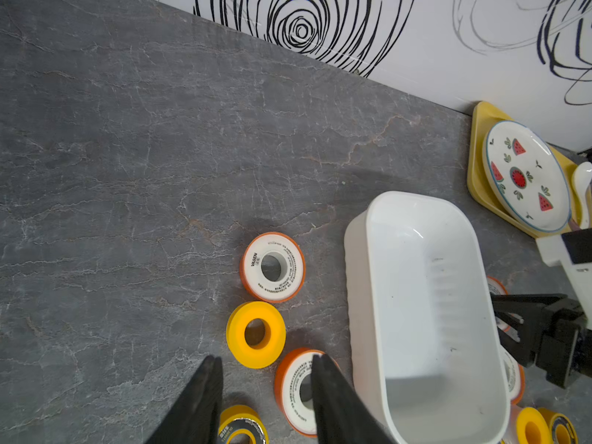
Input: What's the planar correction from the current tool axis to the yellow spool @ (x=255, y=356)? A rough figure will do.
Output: 0.01 metres left, 0.13 metres down
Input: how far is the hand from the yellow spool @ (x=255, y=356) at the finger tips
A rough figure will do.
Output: 0.16 metres
